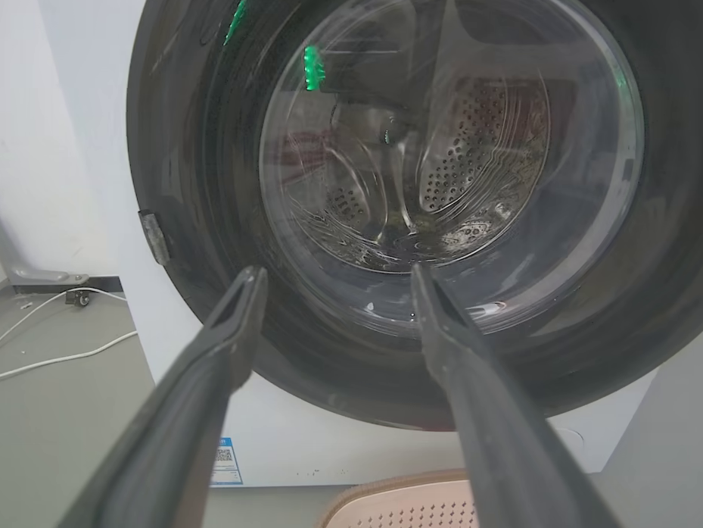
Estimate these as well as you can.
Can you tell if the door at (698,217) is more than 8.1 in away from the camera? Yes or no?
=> Yes.
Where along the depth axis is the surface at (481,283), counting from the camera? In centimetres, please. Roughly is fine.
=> 41 cm.
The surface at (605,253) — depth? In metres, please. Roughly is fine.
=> 0.34 m.
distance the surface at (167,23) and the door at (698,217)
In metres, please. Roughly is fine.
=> 0.43 m.
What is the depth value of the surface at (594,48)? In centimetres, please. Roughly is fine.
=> 28 cm.
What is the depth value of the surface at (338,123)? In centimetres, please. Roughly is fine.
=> 34 cm.
